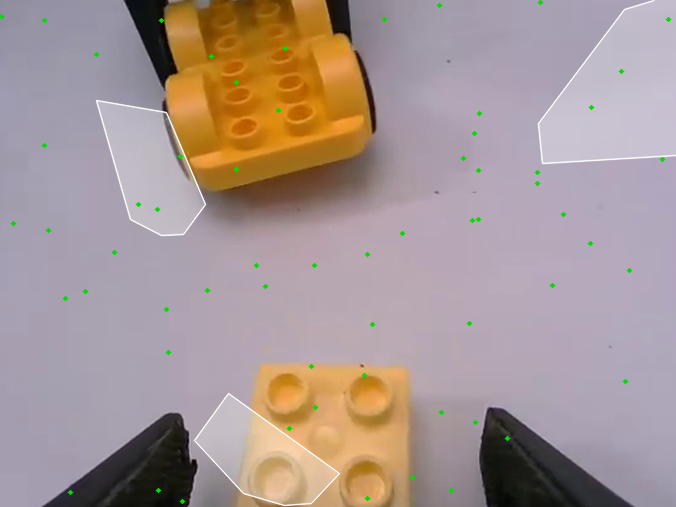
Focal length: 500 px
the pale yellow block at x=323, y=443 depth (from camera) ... 9 centimeters
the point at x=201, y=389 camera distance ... 12 centimeters
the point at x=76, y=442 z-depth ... 12 centimeters
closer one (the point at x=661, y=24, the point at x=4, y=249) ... the point at x=4, y=249
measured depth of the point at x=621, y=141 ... 17 centimeters
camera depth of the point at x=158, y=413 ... 12 centimeters
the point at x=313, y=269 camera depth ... 14 centimeters
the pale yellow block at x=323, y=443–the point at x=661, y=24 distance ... 22 centimeters
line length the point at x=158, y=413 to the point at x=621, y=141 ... 17 centimeters
